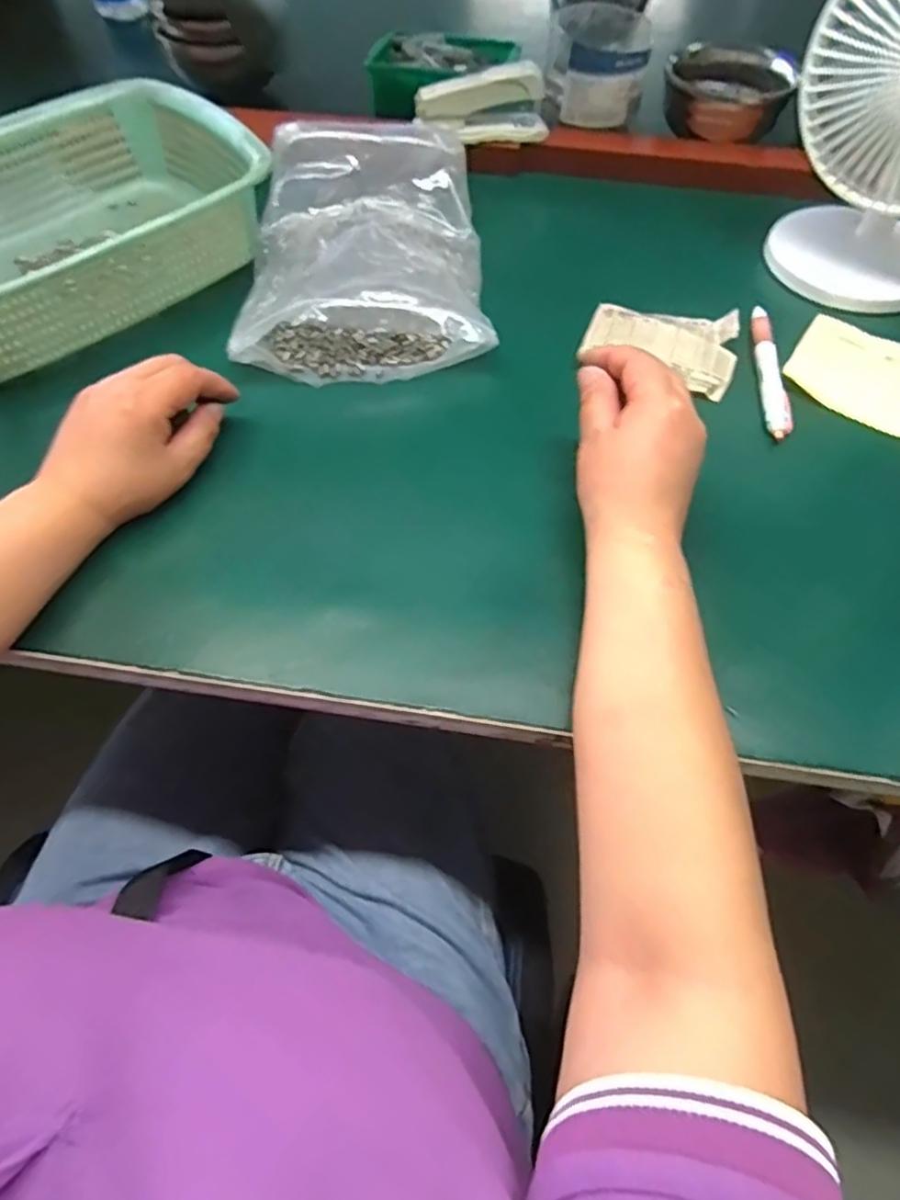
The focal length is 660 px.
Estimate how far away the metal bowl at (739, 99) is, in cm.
65.8
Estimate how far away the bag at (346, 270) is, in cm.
51.5
